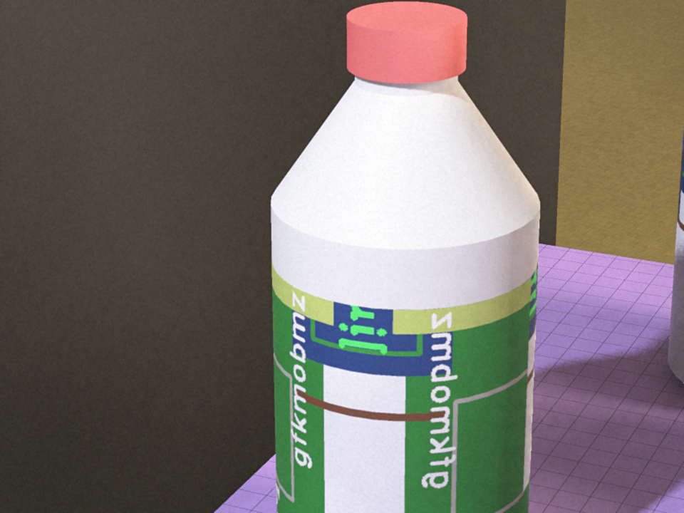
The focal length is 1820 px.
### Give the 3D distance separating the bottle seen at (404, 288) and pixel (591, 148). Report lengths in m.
2.596

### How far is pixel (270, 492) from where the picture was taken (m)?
0.554

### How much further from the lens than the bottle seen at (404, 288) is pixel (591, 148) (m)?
2.559

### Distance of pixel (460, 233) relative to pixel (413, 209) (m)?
0.013

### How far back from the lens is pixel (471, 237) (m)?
0.442

